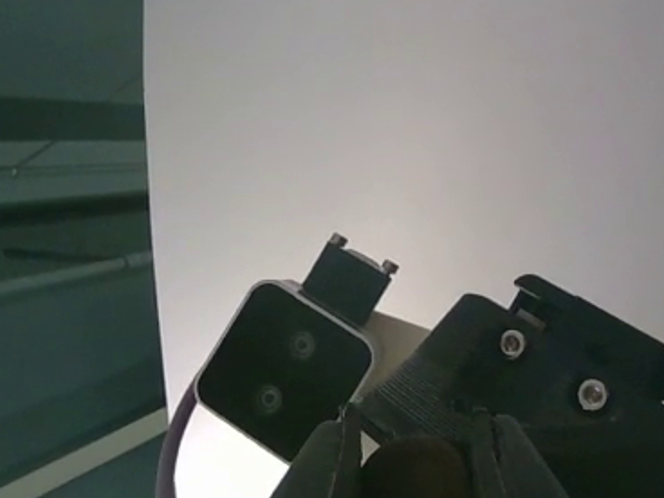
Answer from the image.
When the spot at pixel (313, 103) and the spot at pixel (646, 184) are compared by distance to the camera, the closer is the spot at pixel (646, 184).
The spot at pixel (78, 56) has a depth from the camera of 290.8 cm.
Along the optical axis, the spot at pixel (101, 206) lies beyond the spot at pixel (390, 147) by 220.6 cm.
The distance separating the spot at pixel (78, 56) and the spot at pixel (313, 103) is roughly 240.4 cm.
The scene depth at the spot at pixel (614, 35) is 63.5 cm.
